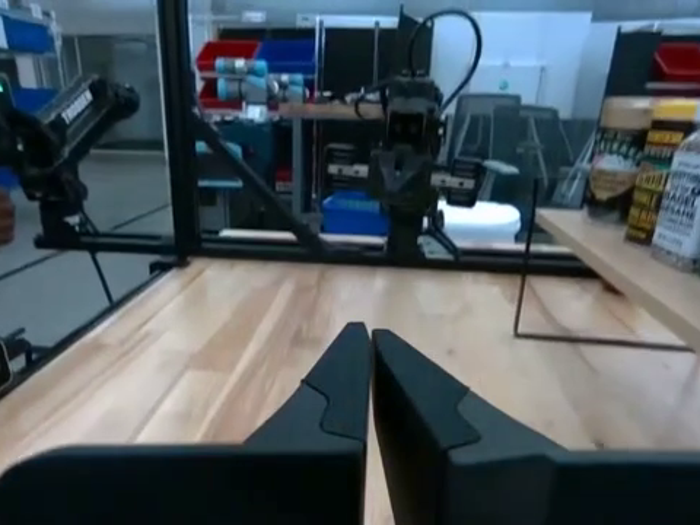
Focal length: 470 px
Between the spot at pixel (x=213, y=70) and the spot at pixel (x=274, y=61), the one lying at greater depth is the spot at pixel (x=274, y=61).
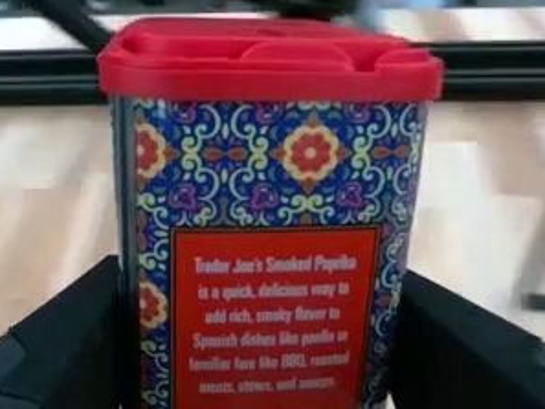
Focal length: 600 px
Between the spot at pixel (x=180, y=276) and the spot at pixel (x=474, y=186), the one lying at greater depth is the spot at pixel (x=474, y=186).
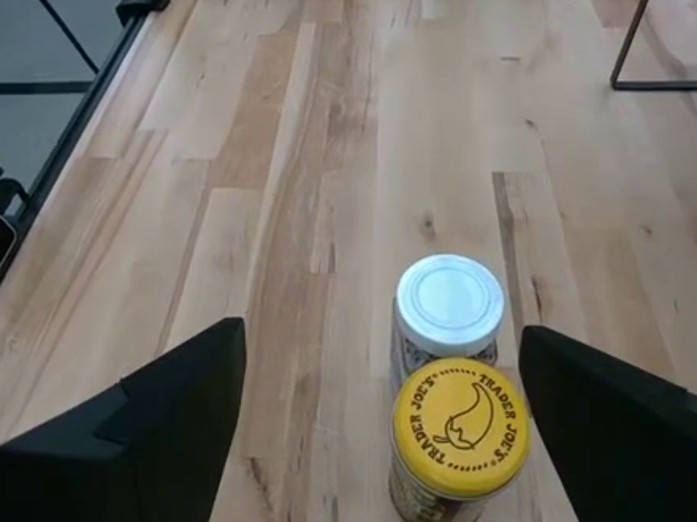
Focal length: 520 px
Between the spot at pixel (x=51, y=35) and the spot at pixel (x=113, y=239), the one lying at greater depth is the spot at pixel (x=51, y=35).
